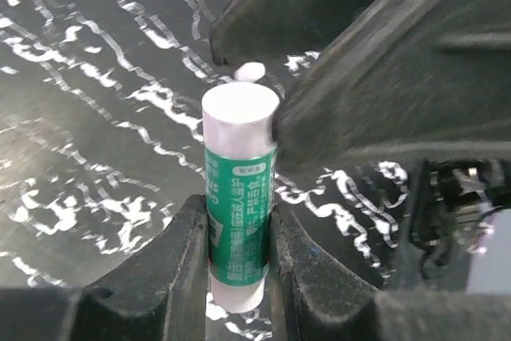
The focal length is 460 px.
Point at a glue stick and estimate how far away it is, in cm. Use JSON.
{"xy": [240, 103], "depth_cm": 11.1}
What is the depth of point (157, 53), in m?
0.41
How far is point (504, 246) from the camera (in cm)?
64.8
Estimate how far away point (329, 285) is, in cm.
8.0
